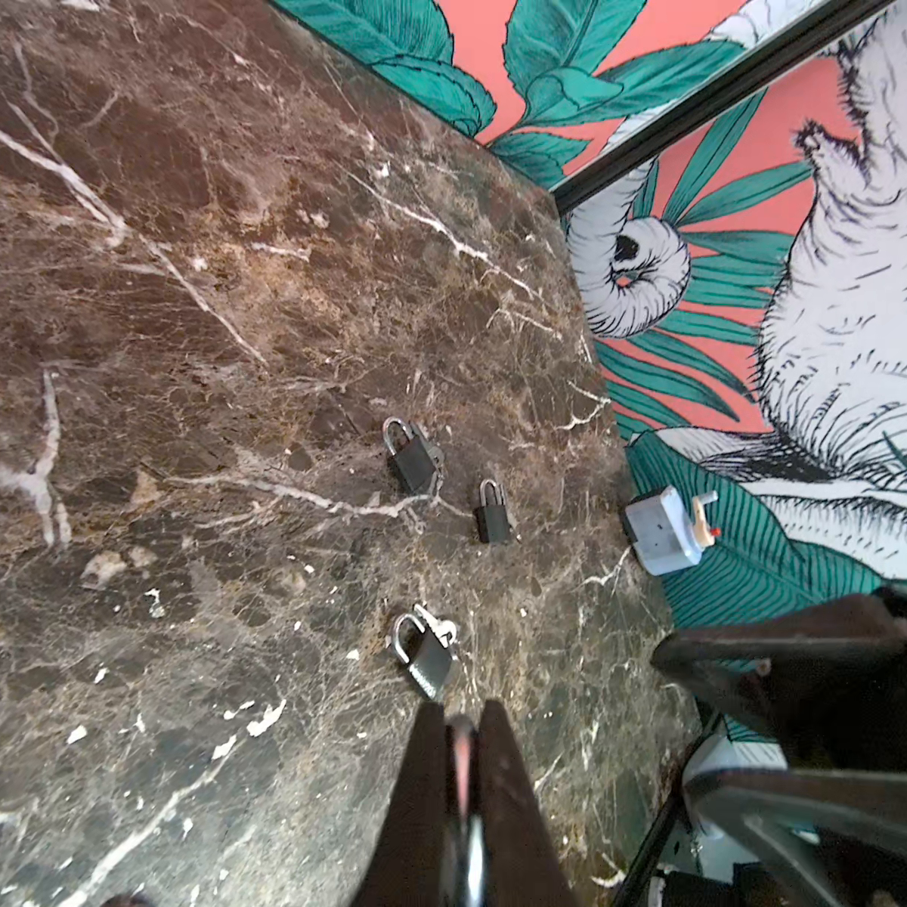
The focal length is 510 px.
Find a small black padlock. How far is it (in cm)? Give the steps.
Pixel: (491, 515)
Edges: (486, 480), (495, 543)
Span in pixels = sqrt((495 - 486)^2 + (543 - 480)^2) = 64 px
Real span ≈ 5.2 cm
Depth = focal length * real span / span in pixels = 510 * 5.2 / 64 = 41.4 cm
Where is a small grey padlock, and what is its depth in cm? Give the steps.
Pixel: (410, 458)
Edges: (394, 417), (425, 493)
Span in pixels = sqrt((425 - 394)^2 + (493 - 417)^2) = 82 px
Real span ≈ 5.8 cm
Depth = focal length * real span / span in pixels = 510 * 5.8 / 82 = 36.1 cm
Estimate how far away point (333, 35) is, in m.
0.471
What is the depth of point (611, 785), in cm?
46.0
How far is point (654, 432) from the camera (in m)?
0.743
